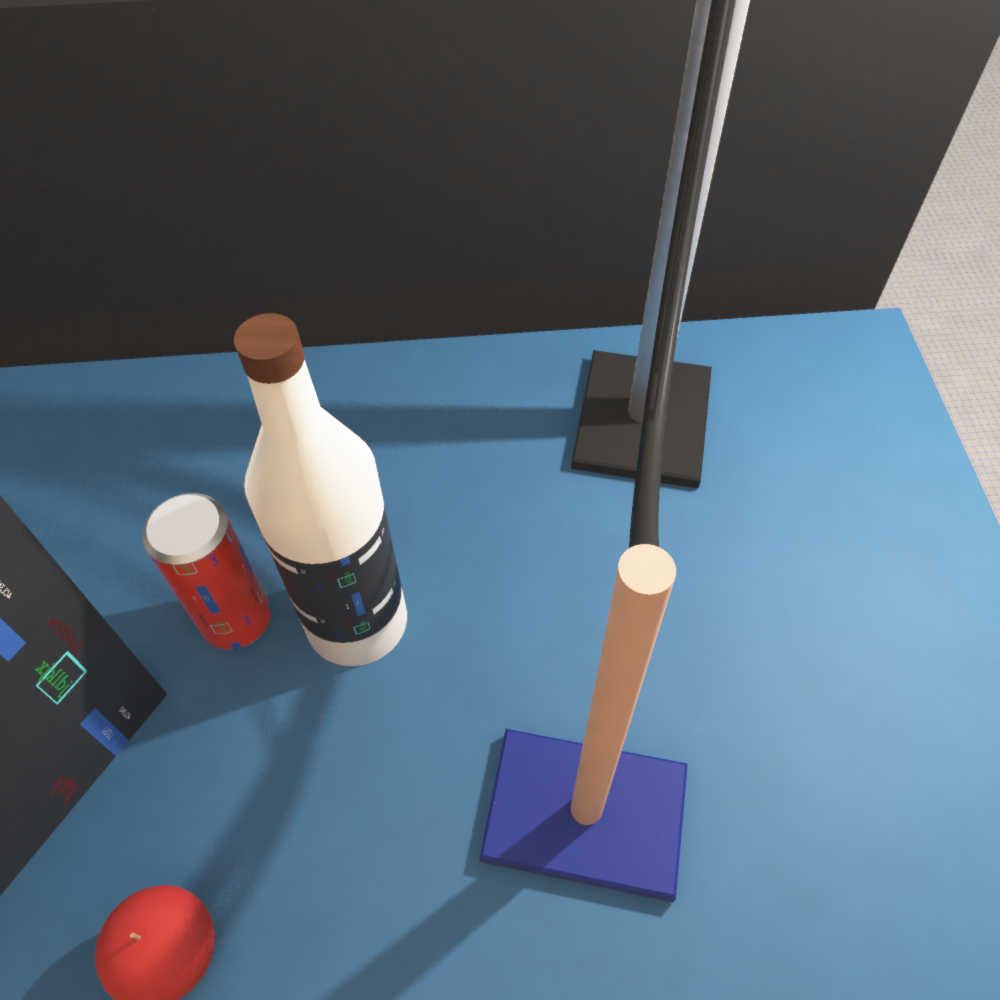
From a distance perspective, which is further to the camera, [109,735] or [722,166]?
[722,166]

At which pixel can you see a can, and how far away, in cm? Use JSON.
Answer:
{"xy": [207, 569], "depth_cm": 57.2}

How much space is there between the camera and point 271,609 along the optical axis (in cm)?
68.6

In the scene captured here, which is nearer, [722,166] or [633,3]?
[633,3]

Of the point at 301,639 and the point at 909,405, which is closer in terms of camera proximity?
the point at 301,639

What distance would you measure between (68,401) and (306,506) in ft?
1.38

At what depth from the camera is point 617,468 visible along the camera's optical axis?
2.425 feet

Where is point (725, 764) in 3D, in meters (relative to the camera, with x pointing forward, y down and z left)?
(0.617, 0.180, -0.153)

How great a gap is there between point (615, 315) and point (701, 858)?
527mm

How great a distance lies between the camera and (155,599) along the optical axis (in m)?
0.69

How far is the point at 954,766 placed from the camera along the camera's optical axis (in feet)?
2.02

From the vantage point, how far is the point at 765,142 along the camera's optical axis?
0.76m

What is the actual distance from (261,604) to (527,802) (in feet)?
0.77

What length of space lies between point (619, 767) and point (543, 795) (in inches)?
2.13

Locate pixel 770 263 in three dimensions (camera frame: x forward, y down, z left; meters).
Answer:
(0.867, -0.226, -0.259)

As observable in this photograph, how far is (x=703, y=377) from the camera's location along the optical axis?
789mm

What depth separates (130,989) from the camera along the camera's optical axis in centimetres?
50.0

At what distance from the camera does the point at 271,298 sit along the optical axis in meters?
0.85
